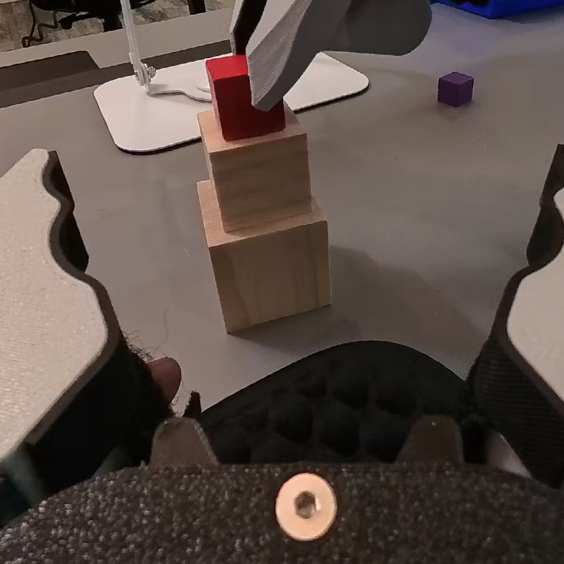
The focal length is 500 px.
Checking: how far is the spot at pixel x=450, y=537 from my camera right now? about 2.1in
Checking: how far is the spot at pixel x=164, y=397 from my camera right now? about 5.7in
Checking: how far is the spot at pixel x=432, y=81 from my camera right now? about 16.3in
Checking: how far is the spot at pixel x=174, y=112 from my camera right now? about 15.8in
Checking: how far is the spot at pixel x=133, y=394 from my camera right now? about 3.4in
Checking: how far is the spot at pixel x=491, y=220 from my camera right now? about 10.7in
